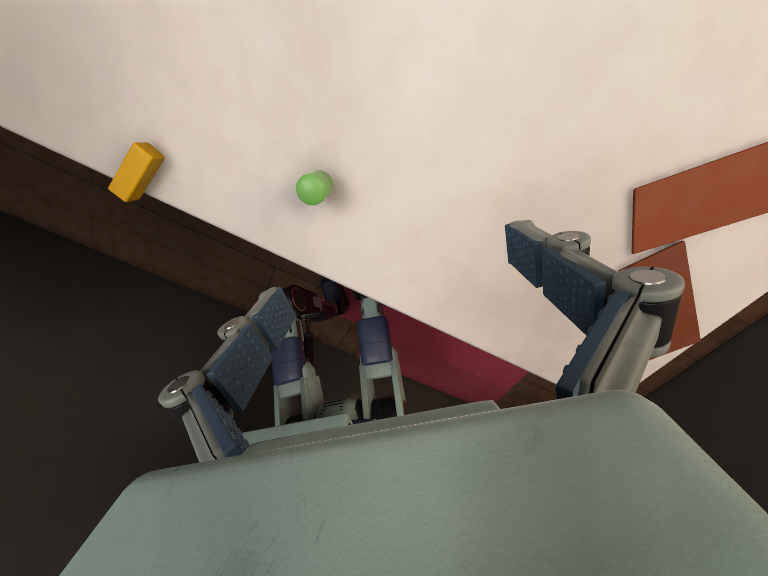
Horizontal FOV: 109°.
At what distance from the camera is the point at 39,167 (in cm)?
107.1

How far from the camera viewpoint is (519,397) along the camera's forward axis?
164.6 centimetres

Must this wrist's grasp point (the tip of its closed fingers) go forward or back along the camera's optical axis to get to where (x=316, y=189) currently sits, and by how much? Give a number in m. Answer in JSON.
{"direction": "forward", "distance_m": 0.155}

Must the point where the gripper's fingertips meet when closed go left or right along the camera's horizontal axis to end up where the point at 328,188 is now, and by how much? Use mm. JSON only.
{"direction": "left", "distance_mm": 74}

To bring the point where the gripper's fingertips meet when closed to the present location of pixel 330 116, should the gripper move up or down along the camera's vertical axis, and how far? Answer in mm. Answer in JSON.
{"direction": "up", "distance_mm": 201}

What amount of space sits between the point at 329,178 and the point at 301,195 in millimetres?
52

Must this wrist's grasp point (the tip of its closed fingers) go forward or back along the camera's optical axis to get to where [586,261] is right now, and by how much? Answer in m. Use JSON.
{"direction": "back", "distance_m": 0.068}

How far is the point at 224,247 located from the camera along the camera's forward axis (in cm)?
121.8

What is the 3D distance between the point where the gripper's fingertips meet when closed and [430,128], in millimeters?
259

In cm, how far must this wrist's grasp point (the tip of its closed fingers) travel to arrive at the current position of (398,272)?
26.6

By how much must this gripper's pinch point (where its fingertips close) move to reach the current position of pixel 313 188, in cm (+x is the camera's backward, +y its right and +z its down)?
(-15.4, -8.7, -10.9)

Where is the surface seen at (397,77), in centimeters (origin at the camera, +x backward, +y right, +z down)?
(-31.6, 1.5, -24.2)

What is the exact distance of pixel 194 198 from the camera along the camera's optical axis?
38.5 centimetres

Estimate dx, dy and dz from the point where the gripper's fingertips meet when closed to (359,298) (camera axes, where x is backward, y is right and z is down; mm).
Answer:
(-647, -77, 40)

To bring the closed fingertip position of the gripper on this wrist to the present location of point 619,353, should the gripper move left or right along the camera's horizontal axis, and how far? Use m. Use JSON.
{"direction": "right", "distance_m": 0.057}

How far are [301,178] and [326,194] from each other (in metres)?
0.033

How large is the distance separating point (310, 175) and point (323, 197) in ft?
0.091

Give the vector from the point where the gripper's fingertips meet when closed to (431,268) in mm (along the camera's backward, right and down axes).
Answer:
(-260, 70, -22)

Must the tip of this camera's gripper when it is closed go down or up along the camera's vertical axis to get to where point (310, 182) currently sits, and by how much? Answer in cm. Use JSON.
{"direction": "up", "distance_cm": 11.5}

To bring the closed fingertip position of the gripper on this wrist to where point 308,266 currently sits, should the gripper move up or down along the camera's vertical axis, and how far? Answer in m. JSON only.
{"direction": "up", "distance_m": 0.025}
